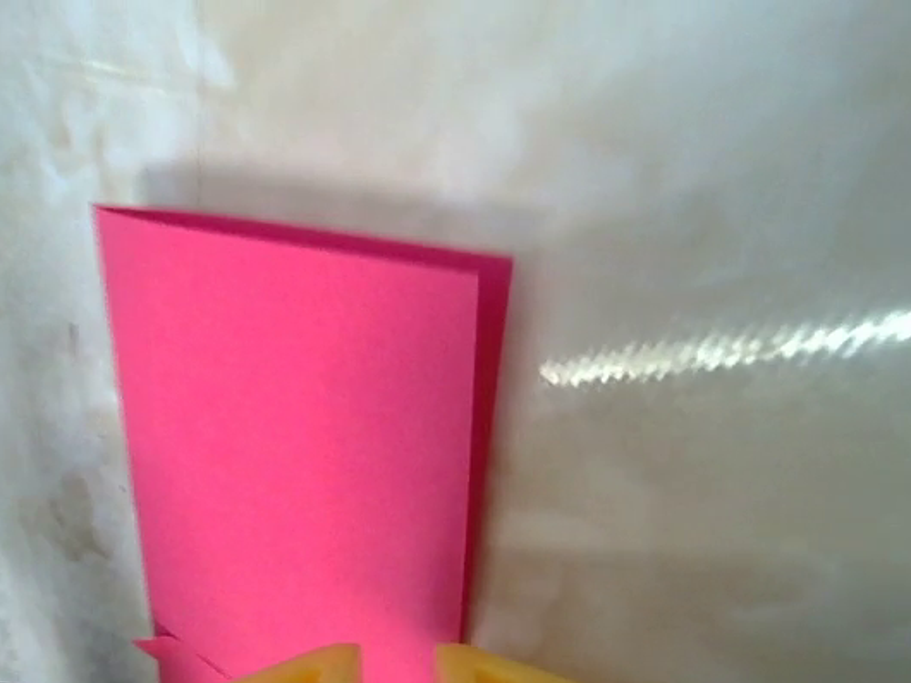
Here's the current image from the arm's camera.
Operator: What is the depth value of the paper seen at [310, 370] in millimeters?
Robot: 106 mm
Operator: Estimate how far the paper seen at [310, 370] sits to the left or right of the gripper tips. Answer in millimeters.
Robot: Left 14 mm
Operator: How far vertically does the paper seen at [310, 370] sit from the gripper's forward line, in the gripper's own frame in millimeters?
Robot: Up 33 mm
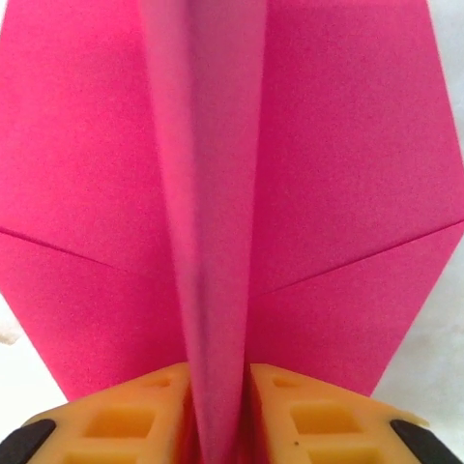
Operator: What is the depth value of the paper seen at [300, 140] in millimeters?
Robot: 78 mm
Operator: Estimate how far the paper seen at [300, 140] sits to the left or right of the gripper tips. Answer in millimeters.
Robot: Right 16 mm
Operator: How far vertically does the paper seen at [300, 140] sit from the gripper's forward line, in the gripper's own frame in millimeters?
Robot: Up 56 mm
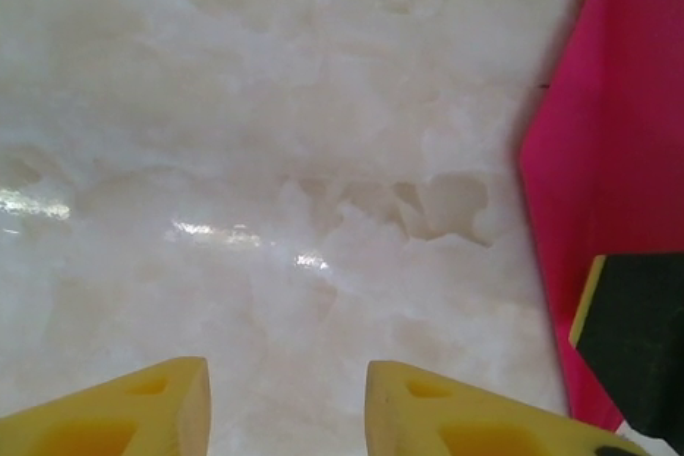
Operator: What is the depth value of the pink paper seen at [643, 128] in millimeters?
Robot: 228 mm
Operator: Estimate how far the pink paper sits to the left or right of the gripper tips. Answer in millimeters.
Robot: Right 142 mm
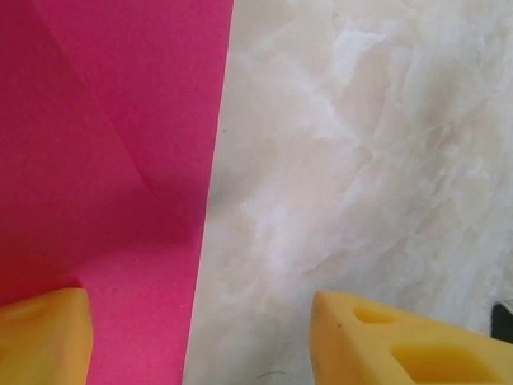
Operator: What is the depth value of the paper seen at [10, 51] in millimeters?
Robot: 70 mm
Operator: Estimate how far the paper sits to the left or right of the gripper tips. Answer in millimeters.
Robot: Left 27 mm
